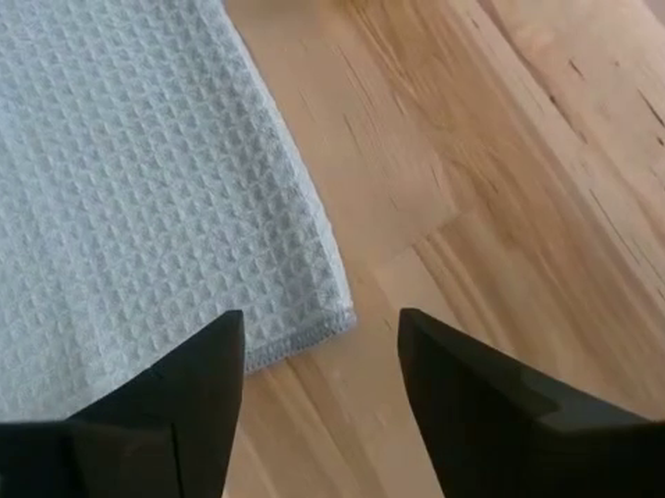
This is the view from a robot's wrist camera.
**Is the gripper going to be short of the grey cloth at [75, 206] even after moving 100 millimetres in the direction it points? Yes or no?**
no

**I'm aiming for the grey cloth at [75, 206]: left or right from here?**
Left for the grey cloth at [75, 206].

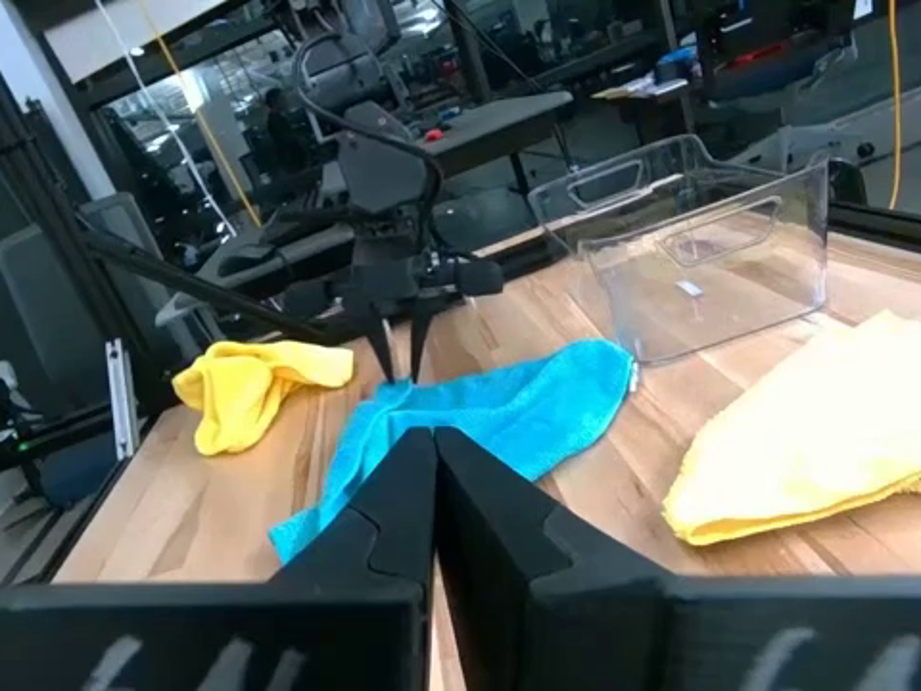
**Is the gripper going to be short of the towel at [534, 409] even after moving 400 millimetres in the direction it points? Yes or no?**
no

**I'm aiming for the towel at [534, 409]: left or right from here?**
Right for the towel at [534, 409].

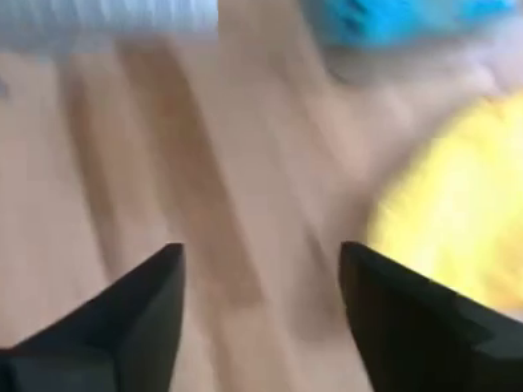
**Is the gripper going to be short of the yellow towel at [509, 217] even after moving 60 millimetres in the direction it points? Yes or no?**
yes

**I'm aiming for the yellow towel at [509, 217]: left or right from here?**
Right for the yellow towel at [509, 217].

